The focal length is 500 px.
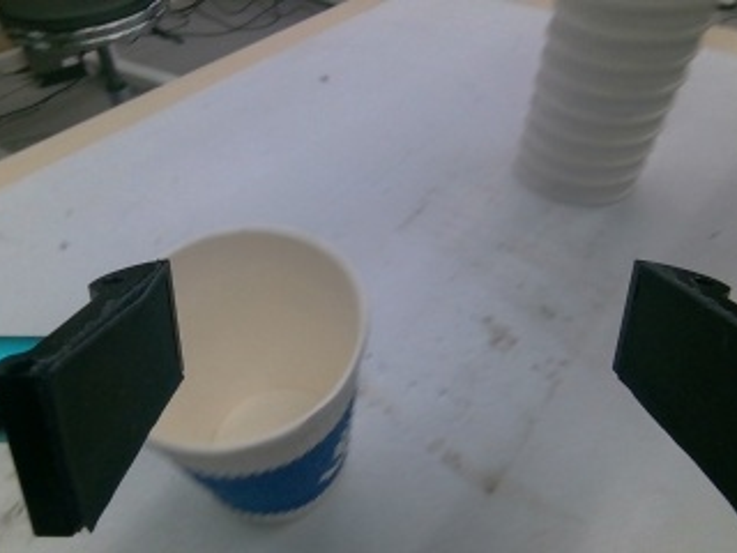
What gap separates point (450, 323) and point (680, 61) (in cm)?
17.6

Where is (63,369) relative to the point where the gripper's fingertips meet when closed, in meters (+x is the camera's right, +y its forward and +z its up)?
(-0.042, -0.056, -0.004)

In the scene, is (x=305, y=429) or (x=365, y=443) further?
(x=365, y=443)

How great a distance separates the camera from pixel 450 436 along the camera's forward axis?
216 millimetres

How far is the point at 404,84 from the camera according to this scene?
0.43 m

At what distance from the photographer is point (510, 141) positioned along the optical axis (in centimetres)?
36.8

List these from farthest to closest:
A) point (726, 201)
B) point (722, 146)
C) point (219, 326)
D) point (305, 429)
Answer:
1. point (722, 146)
2. point (726, 201)
3. point (219, 326)
4. point (305, 429)

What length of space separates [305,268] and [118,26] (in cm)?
98.2

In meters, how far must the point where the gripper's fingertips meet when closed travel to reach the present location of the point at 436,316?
0.15

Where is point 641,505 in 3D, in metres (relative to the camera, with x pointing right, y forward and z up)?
(0.105, 0.196, -0.089)

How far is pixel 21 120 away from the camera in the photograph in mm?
1612

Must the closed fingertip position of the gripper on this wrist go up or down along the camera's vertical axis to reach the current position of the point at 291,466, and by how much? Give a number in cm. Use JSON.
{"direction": "down", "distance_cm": 4.9}

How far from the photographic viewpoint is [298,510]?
189 mm

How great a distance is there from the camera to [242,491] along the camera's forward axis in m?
0.16

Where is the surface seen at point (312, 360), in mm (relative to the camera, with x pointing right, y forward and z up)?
(-23, 205, -35)

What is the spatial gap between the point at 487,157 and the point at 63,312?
28.4cm

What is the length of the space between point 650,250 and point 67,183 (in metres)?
0.38

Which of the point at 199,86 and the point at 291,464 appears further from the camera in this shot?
the point at 199,86

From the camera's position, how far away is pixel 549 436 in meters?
0.21

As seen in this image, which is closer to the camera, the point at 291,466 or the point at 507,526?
the point at 291,466

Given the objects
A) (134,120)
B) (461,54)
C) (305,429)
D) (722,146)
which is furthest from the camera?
(461,54)

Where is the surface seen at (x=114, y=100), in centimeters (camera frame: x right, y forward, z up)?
(-56.8, 109.1, 39.3)

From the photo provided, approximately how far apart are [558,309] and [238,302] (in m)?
0.17

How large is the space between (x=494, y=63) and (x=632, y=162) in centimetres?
20.9

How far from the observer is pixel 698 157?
352mm

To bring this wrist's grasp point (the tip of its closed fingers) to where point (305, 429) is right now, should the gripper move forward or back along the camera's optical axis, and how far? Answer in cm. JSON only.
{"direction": "forward", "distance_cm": 1.9}

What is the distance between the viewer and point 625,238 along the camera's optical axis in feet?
0.97
